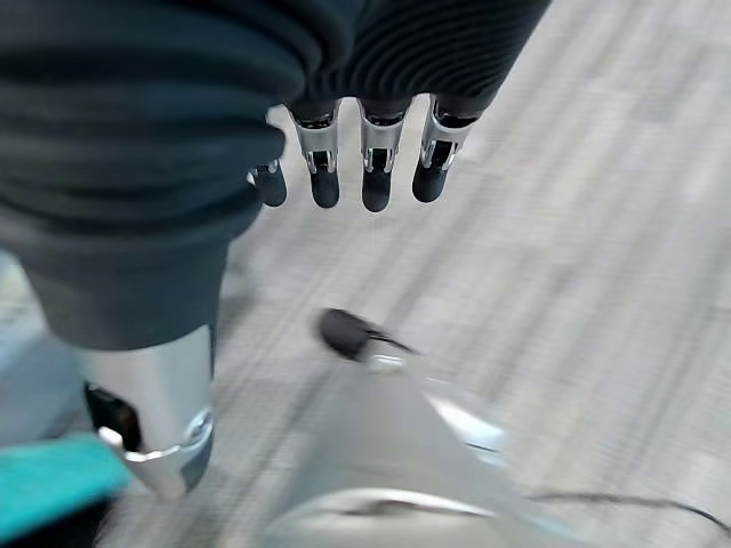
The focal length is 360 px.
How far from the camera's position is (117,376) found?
0.068m

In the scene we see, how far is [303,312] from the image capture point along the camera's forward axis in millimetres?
573

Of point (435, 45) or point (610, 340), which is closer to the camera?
point (435, 45)

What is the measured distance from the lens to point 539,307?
574mm

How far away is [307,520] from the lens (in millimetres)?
126

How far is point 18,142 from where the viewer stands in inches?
1.82

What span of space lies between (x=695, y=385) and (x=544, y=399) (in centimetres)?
23.0

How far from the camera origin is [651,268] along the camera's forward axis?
0.578 metres

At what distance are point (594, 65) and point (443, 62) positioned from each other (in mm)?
794

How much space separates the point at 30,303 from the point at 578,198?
30.27 inches

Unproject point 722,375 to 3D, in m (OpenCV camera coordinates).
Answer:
(0.575, 0.130, 0.541)

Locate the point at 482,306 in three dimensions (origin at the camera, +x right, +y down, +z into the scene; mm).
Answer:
(216, 25, 575)

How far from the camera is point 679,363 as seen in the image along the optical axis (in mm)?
549

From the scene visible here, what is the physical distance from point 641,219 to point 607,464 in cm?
39.1

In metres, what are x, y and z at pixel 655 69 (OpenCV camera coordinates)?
(0.552, -0.398, 0.635)

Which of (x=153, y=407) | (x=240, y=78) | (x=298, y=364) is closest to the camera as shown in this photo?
(x=240, y=78)

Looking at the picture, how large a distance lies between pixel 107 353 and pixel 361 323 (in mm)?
493

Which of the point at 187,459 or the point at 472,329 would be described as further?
the point at 472,329

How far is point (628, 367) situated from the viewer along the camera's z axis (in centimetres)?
55.3

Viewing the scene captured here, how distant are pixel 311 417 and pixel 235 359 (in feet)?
0.484

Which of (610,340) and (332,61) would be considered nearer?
(332,61)

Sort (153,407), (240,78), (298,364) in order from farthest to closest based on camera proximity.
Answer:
(298,364) > (153,407) > (240,78)

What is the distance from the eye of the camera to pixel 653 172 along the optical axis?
1.972ft
